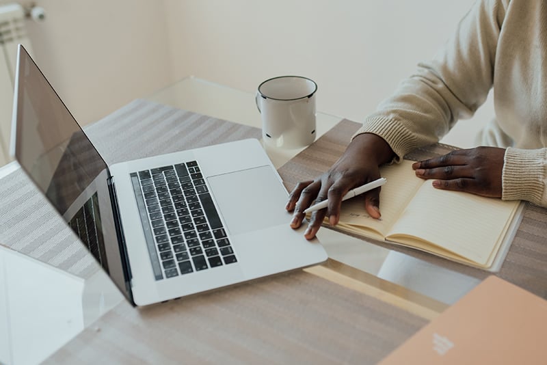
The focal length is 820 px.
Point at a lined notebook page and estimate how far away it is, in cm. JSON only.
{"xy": [456, 221], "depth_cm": 98.6}
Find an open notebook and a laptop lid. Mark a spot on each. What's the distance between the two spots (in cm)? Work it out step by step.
Open notebook: pixel (436, 220), depth: about 98.7 cm
Laptop lid: pixel (64, 165), depth: about 92.5 cm
Gap in the image plane: about 43.8 cm
Depth gap = 98.7 - 92.5 = 6.2 cm
Distance = sqrt(gap in the image plane^2 + depth gap^2) = sqrt(43.8^2 + 6.2^2) = 44.2 cm
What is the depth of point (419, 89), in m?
1.231
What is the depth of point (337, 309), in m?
0.878
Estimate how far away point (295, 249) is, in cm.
95.0
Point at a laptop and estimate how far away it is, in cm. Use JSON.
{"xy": [158, 204], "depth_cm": 103.6}
